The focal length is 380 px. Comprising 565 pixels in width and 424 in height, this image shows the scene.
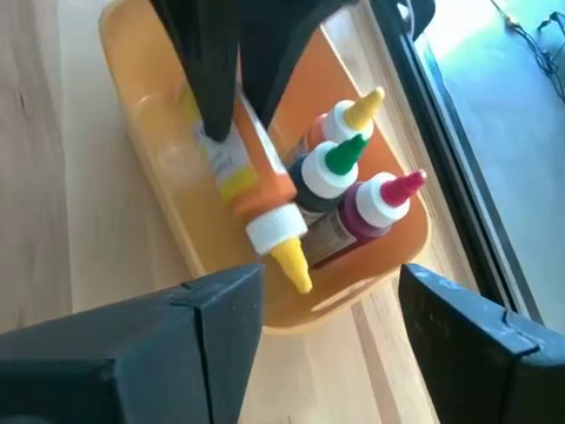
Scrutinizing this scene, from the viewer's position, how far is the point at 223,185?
0.602 feet

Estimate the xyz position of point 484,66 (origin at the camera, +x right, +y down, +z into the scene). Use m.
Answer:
(1.203, -0.866, 2.196)

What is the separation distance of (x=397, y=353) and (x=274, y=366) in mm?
100

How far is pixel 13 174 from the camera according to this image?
0.229 meters

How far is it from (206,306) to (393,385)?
25.2 centimetres

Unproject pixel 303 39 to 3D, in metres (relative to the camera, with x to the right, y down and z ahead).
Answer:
(0.009, -0.077, 0.169)

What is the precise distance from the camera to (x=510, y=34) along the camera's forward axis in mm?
2473

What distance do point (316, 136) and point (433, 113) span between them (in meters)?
0.221

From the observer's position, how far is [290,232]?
0.175 metres

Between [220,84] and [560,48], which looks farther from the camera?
[560,48]

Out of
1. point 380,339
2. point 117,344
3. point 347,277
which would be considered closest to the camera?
point 117,344

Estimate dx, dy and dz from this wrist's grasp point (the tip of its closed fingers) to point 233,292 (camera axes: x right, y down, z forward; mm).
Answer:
(-26, -2, -27)

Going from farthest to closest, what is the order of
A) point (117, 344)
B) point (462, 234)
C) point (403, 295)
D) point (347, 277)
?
1. point (462, 234)
2. point (347, 277)
3. point (403, 295)
4. point (117, 344)

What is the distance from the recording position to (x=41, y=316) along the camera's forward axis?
0.208 meters

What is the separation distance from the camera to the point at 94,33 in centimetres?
28.4

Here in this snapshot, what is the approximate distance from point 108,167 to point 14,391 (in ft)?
0.777

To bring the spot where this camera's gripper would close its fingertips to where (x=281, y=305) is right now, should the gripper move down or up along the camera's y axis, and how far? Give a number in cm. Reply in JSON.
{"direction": "down", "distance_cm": 4.3}

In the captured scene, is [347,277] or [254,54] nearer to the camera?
[254,54]

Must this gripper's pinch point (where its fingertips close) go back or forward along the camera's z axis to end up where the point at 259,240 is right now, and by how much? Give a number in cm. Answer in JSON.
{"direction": "forward", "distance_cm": 6.8}

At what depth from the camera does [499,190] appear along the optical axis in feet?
5.992

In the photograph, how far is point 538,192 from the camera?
1.947 metres

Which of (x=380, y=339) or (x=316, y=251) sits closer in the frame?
(x=316, y=251)

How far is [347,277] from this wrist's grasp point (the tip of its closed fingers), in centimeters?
14.8

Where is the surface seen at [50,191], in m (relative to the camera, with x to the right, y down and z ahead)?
(-0.139, -0.012, 0.233)

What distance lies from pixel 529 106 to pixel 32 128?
8.715 ft

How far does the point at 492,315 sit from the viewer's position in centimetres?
7.0

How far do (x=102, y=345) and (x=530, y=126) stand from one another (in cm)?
262.5
